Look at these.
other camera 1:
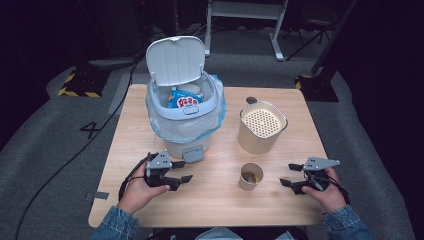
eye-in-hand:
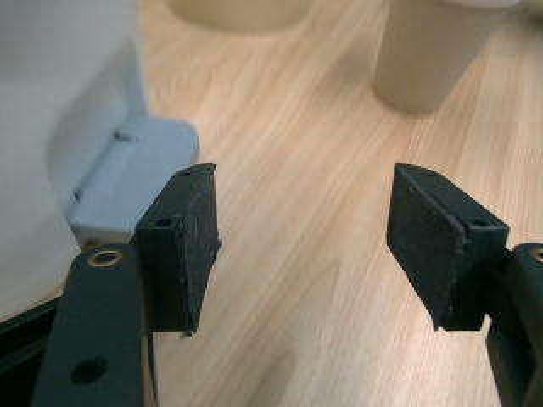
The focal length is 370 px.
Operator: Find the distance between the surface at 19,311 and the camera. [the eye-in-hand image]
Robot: 144 mm
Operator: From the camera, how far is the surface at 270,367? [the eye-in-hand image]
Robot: 148 mm
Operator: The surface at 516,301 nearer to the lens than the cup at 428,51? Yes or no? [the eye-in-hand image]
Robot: Yes
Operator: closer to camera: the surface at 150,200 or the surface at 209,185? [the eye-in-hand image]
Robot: The surface at 209,185
